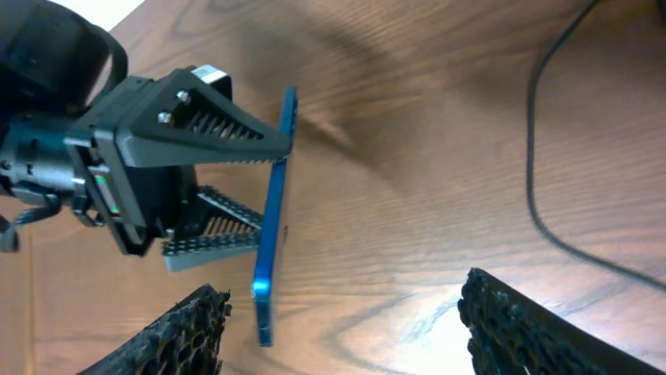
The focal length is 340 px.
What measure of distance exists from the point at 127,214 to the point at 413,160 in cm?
24.2

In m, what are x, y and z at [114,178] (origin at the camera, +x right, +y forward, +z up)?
(-0.108, 0.170, 0.004)

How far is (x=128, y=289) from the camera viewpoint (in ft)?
1.761

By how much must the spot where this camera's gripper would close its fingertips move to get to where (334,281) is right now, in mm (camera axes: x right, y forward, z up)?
(6, 263, -67)

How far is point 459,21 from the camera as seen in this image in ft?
1.037

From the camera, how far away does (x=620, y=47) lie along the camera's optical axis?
0.835ft

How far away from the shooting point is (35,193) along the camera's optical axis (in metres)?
0.186

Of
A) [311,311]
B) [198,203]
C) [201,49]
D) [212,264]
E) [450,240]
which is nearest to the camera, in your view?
[198,203]

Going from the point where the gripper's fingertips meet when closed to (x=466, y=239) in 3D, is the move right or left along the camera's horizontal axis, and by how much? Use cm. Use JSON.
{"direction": "right", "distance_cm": 12.1}

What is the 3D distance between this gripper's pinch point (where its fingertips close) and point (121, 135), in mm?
123

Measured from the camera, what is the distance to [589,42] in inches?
10.41

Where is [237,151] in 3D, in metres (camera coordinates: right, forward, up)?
(-0.047, 0.175, 0.018)

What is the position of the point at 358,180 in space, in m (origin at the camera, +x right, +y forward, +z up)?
(0.030, 0.355, 0.006)

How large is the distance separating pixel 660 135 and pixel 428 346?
0.242m

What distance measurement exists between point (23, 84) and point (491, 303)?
26.0cm

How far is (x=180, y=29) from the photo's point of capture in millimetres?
529

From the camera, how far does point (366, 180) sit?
0.350m

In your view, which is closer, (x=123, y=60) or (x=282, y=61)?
(x=123, y=60)

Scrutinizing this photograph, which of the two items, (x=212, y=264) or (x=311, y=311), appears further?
(x=212, y=264)

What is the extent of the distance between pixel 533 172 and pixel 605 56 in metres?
0.101

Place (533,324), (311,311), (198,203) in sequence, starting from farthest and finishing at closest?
1. (311,311)
2. (198,203)
3. (533,324)

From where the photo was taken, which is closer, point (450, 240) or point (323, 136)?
point (450, 240)

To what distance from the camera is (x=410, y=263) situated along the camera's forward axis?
0.320 metres

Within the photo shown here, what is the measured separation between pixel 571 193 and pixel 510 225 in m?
0.051

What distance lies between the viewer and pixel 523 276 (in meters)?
0.273

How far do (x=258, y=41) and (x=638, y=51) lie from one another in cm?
38.7

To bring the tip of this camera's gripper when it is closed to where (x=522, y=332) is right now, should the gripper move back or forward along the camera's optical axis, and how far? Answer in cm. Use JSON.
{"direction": "back", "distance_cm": 2.6}
